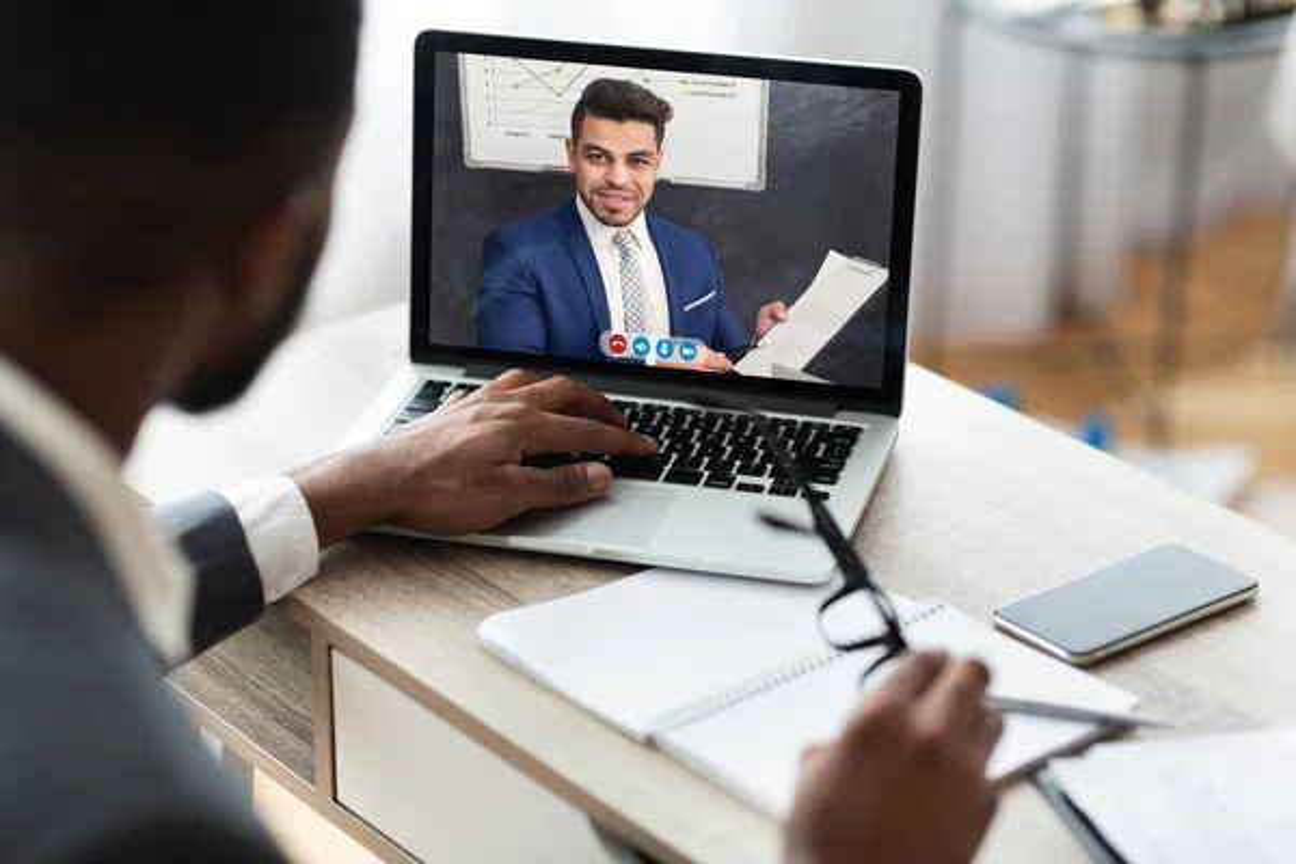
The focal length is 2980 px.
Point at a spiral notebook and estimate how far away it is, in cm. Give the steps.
Pixel: (757, 675)
Endpoints: (478, 636), (1132, 707)
Span in the image = sqrt((1132 - 478)**2 + (707 - 636)**2) = 658 px
Physical span ~ 32.4 cm
Distance = focal length * physical span / span in the image = 2980 * 32.4 / 658 = 146.7 cm
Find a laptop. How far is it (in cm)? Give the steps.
Pixel: (670, 277)
Endpoints: (433, 31), (869, 493)
Span in the image = sqrt((869 - 433)**2 + (493 - 31)**2) = 635 px
Physical span ~ 36.7 cm
Distance = focal length * physical span / span in the image = 2980 * 36.7 / 635 = 172.2 cm
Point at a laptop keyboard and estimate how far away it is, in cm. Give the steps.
Pixel: (696, 446)
Endpoints: (398, 415), (847, 459)
Span in the image = sqrt((847 - 398)**2 + (459 - 415)**2) = 451 px
Physical span ~ 25.5 cm
Distance = focal length * physical span / span in the image = 2980 * 25.5 / 451 = 168.5 cm
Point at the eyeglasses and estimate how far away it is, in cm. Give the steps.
Pixel: (834, 547)
Endpoints: (716, 394), (891, 659)
Span in the image = sqrt((891 - 716)**2 + (659 - 394)**2) = 318 px
Physical span ~ 15.7 cm
Distance = focal length * physical span / span in the image = 2980 * 15.7 / 318 = 147.1 cm
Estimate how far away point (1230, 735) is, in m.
1.430
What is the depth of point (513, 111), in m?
1.733
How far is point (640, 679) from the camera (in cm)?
145.8
